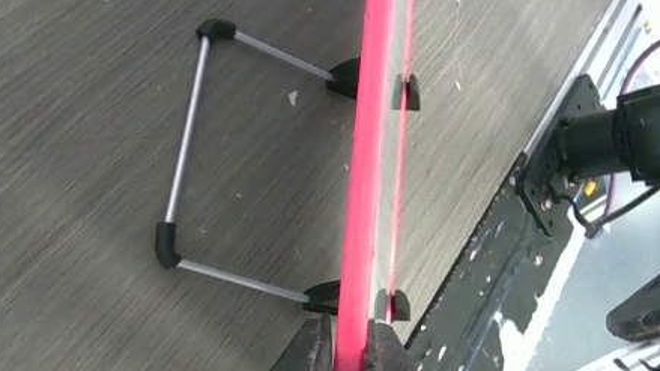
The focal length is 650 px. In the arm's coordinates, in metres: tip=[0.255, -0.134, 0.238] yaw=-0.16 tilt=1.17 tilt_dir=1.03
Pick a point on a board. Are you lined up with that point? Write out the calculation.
Board: pixel (367, 277)
Going straight down, the gripper lands at: (43, 343)
Gap right in the picture ≈ -0.009 m (as if seen from straight overhead; perspective puts the point's pixel right of the landing spot)
Gap up in the picture ≈ 0.011 m
Picture right, in the arm's axes = (cos(yaw), sin(yaw)) = (cos(-0.16), sin(-0.16)) = (0.987, -0.159)
Picture up, in the arm's axes = (-sin(yaw), cos(yaw)) = (0.159, 0.987)
Move = gap right × picture right + gap up × picture up = -0.009 × (0.987, -0.159) + 0.011 × (0.159, 0.987) = (-0.007, 0.012) m
New position = tip + move = (0.255, -0.134) + (-0.007, 0.012) = (0.248, -0.122) m
Length of the move = √((-0.007)² + 0.012²) = 0.014 m
Lined up (within 0.02 m)? 0.014 < 0.02, so yes
